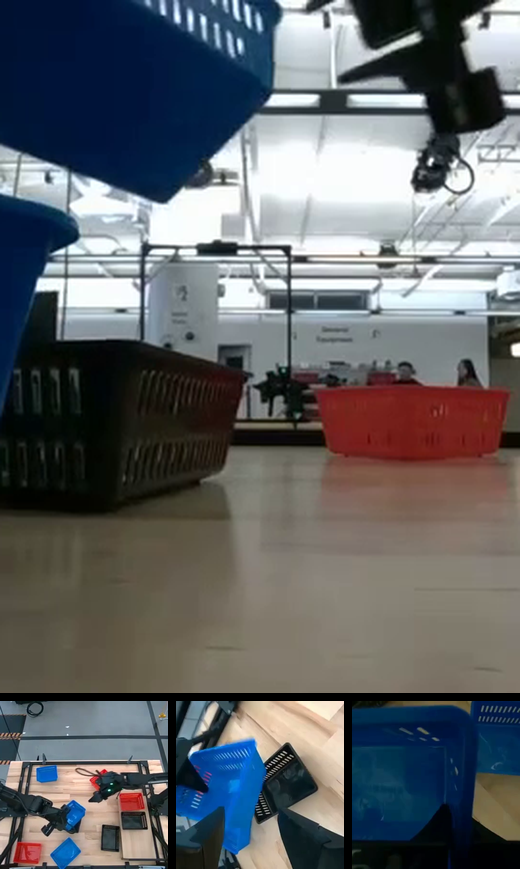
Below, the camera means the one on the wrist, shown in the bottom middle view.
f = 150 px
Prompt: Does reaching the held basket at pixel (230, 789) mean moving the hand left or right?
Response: left

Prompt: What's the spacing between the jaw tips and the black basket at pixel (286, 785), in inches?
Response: 10.5 in

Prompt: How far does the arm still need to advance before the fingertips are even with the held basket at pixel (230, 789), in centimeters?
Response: 18.5 cm

